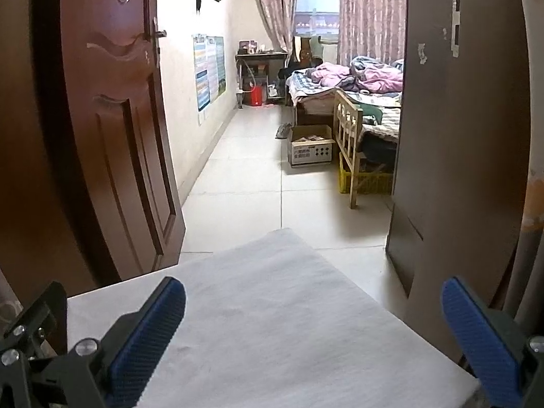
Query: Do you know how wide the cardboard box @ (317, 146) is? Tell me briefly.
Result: I'd say 0.30 m.
